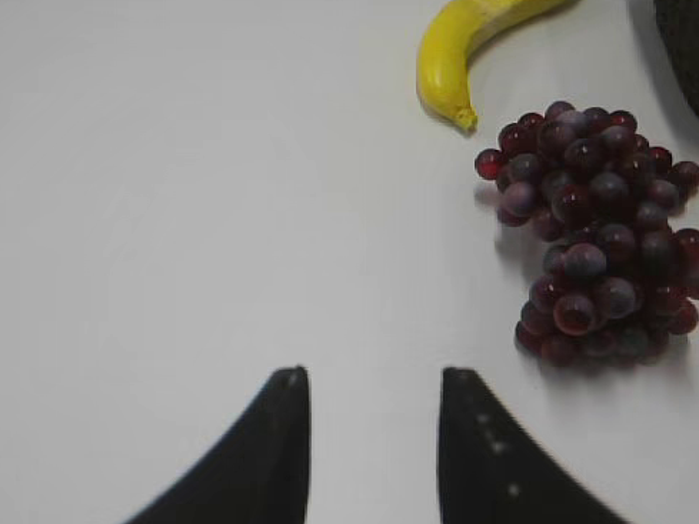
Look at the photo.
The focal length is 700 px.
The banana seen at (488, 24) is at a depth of 18.3 inches.
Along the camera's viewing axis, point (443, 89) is 17.1 inches out.
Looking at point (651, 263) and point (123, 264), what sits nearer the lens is point (651, 263).
